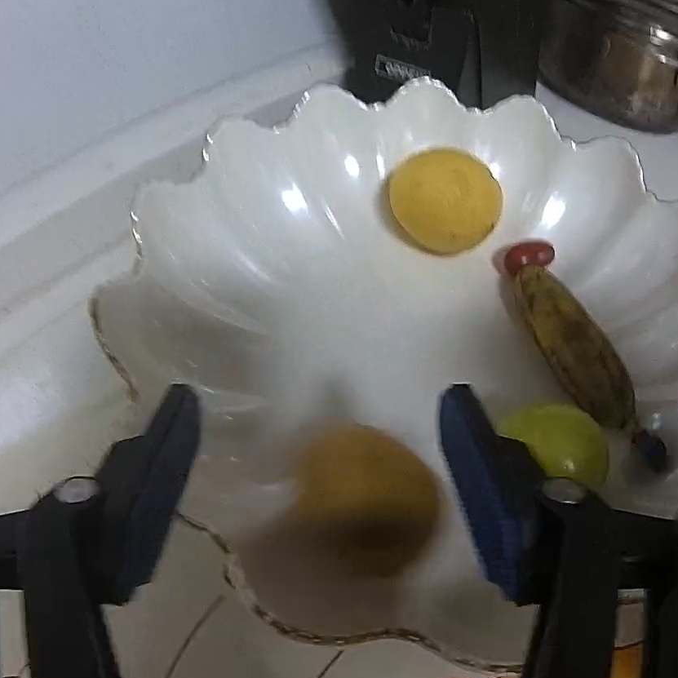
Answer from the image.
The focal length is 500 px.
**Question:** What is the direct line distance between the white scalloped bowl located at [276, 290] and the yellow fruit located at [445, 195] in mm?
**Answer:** 97 millimeters

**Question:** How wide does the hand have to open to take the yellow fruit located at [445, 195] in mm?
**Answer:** 54 millimeters

